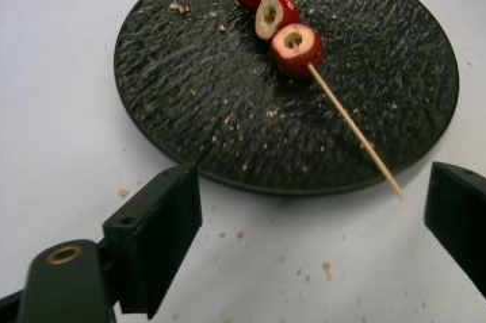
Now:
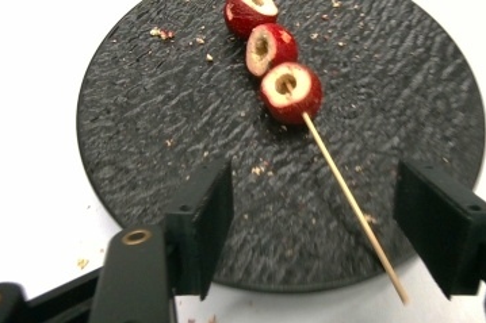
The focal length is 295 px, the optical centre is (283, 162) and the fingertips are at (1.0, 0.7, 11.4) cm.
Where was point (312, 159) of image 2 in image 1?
[317, 105]
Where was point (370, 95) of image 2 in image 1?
[361, 56]
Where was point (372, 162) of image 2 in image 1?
[367, 106]
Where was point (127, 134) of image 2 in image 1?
[156, 85]
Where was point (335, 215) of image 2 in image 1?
[340, 144]
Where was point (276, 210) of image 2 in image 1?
[290, 141]
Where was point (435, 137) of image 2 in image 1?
[417, 84]
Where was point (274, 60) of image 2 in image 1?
[281, 23]
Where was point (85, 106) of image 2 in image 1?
[120, 61]
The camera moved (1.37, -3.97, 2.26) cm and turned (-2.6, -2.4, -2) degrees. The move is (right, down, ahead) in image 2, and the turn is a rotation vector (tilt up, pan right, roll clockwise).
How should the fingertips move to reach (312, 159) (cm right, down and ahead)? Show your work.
Match in image 1: (317, 105)
Lens distortion: small
Without the rotation = (317, 105) rotated by (2.6, 2.4, 2) degrees = (332, 92)
Shift in y = 92 - 159 = -67 px
Pixels from centre = 92 - 162 = -70 px
Depth = (focal length * move down - pixels from centre * move ahead) / shift = (295 * (-3.97) - (-70) * 2.26) / (-67) = (-1171.15 - (-158.2)) / (-67) = -1012.95 / (-67) = 15.1 cm
Right of the camera = (x - centre x) * depth / focal length = (312 - 283) * 15.1 / 295 = 1.5 cm
Down from the camera = (y - centre y) * depth / focal length = (159 - 162) * 15.1 / 295 = -0.2 cm
Offset = (right, down, depth) - fingertips = (1.5, -0.2, 15.1) - (1.0, 0.7, 11.4) = (0.5, -0.9, 3.7) cm
Between the fingers? no
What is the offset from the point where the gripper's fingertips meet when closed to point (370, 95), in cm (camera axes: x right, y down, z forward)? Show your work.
Match in image 1: (361, 56)
Lens distortion: small
Without the rotation = (361, 56) rotated by (2.6, 2.4, 2) degrees = (380, 42)
Shift in y = 42 - 95 = -53 px
Pixels from centre = 42 - 162 = -120 px
Depth = (focal length * move down - pixels from centre * move ahead) / shift = (295 * (-3.97) - (-120) * 2.26) / (-53) = (-1171.15 - (-271.2)) / (-53) = -899.95 / (-53) = 17.0 cm
Right of the camera = (x - centre x) * depth / focal length = (370 - 283) * 17.0 / 295 = 5.0 cm
Down from the camera = (y - centre y) * depth / focal length = (95 - 162) * 17.0 / 295 = -3.9 cm
Offset = (right, down, depth) - fingertips = (5.0, -3.9, 17.0) - (1.0, 0.7, 11.4) = (4.0, -4.6, 5.6) cm
Between the fingers? no
